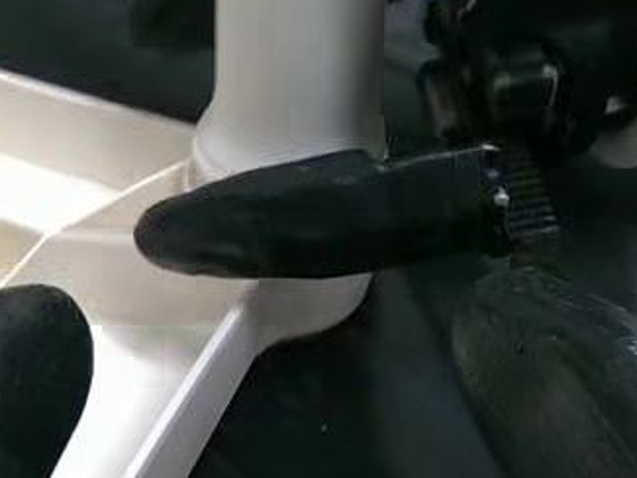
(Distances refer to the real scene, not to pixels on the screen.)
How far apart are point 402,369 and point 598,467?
0.134 meters

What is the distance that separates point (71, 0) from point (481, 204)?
0.231 meters

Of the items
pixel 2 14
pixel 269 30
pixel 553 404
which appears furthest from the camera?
pixel 2 14

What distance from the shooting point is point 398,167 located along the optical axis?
14.9 cm

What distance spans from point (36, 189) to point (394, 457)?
0.414 feet

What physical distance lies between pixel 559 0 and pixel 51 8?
226mm

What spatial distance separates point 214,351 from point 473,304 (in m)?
0.078

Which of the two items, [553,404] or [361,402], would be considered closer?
[553,404]

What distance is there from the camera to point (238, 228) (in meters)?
0.150

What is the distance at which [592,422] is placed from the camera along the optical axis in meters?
0.073

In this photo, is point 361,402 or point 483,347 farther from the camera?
point 361,402

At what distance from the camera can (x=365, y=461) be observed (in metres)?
0.185

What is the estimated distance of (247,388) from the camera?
0.195 metres

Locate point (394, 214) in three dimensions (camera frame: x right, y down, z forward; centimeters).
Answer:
(1.3, -0.4, 14.7)

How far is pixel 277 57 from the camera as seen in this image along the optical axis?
0.163 m

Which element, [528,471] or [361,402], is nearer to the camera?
[528,471]

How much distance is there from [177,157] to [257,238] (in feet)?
0.243

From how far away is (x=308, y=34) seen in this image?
159mm

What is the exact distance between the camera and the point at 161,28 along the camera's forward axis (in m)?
0.211

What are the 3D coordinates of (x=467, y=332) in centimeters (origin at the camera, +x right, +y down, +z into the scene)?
(1.8, 1.1, 10.0)

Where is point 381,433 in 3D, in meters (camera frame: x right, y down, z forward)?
(0.014, 0.046, 0.191)

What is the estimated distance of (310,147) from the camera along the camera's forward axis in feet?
0.568

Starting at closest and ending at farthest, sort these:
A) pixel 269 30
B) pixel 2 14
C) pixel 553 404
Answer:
1. pixel 553 404
2. pixel 269 30
3. pixel 2 14
